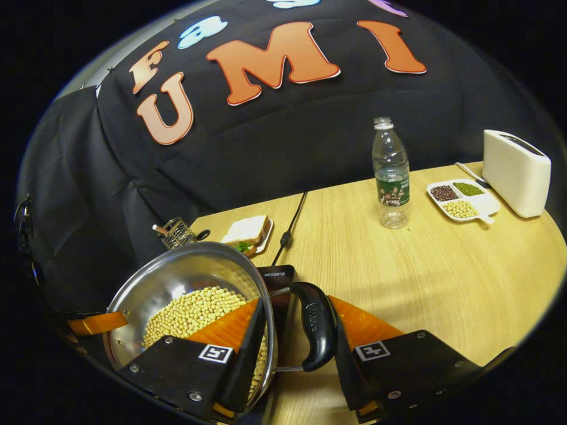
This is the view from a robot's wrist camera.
**Question:** I want to know how far the table at (443, 277) is from the camera. [inches] Tell me briefly.
**Answer:** Roughly 7.2 inches.

**Question:** From where this photo was taken, how far away is the point at (252, 134), in inches? Tell me briefly.
**Answer:** Somewhere near 21.4 inches.

**Question:** Looking at this photo, what's the depth of the point at (354, 113), in inches? Answer in a sentence.
**Answer:** It's 17.9 inches away.

**Question:** How far is the pot at (172, 289) from where the picture was taken, in inches? Tell me briefly.
**Answer:** About 8.6 inches from the camera.

**Question:** Estimate the distance from the camera to the point at (417, 206). [inches] Answer in a sentence.
**Answer:** Its depth is about 13.1 inches.

